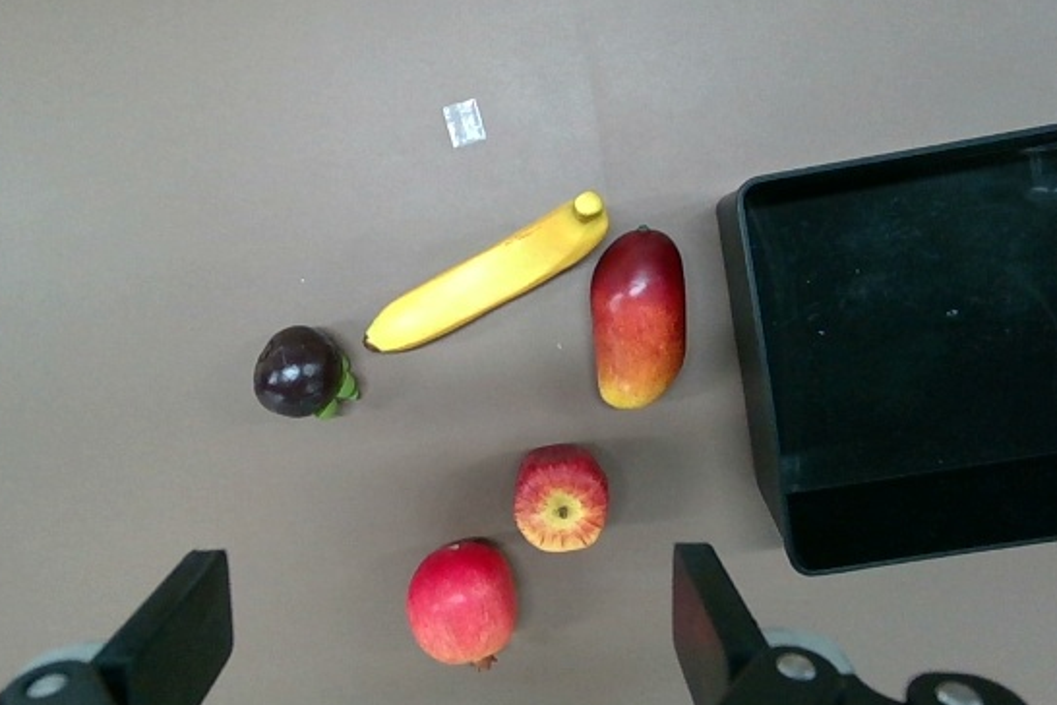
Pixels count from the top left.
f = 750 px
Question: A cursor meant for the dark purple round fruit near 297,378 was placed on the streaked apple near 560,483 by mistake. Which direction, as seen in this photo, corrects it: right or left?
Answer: Left.

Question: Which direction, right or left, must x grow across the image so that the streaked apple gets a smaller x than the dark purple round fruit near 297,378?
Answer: Left.

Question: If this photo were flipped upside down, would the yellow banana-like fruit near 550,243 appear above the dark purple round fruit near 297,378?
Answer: No.

